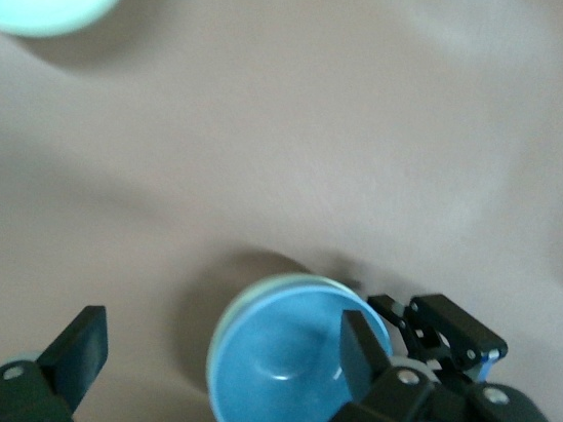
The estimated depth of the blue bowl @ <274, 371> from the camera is 318 millimetres.
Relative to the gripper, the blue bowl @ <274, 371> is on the right.
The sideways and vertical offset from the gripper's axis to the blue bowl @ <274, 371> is 30 millimetres to the right and 104 millimetres down.
